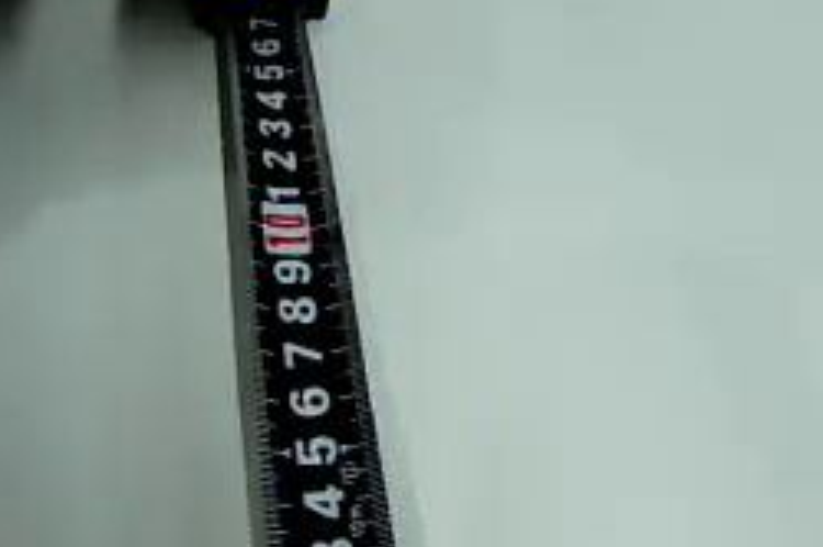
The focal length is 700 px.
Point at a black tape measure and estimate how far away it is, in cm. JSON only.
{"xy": [320, 502], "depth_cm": 12.0}
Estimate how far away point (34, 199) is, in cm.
17.1
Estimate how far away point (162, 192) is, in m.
0.17
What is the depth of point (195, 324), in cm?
15.5
